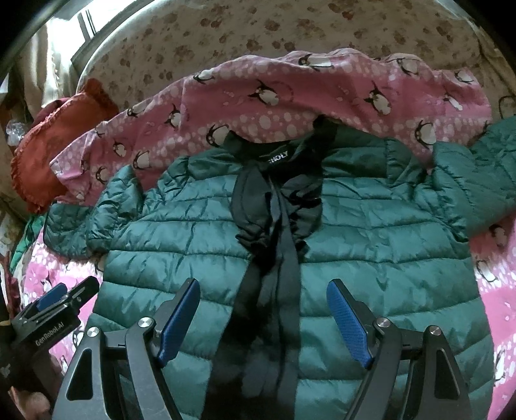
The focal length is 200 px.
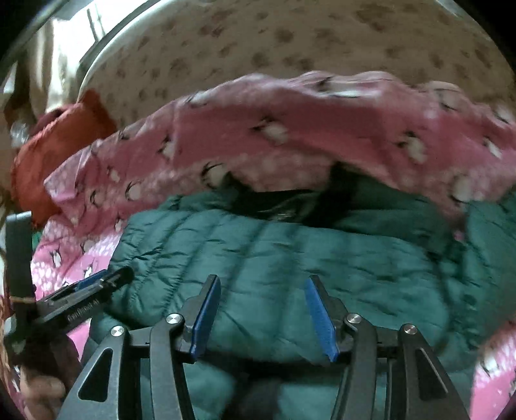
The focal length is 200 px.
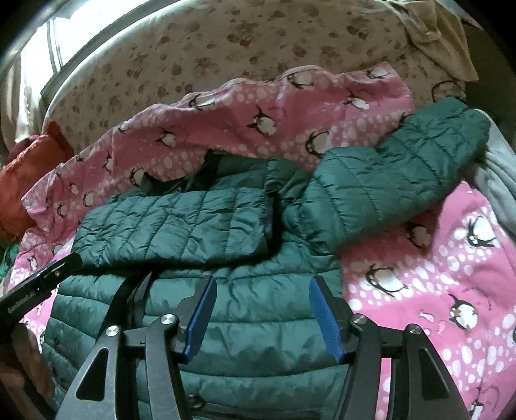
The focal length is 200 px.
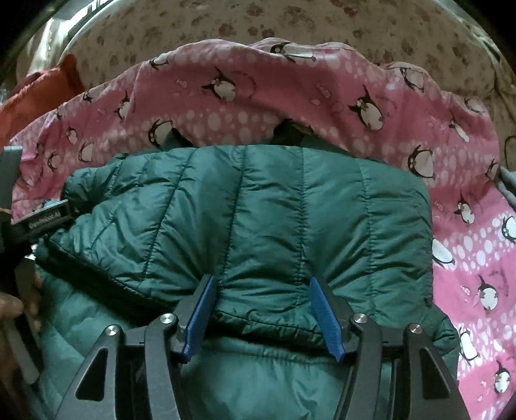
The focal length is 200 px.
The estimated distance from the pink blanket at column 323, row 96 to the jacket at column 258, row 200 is sixteen centimetres.
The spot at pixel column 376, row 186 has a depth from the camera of fourteen centimetres.
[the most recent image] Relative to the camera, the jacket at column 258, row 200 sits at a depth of thirteen centimetres.
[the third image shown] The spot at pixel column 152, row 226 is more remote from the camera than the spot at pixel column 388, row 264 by three centimetres.
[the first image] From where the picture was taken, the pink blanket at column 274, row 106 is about twenty-eight centimetres away.
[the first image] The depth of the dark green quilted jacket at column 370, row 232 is eighteen centimetres.
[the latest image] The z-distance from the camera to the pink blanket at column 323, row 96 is nineteen centimetres.
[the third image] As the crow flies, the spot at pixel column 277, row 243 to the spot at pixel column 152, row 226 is sixteen centimetres.
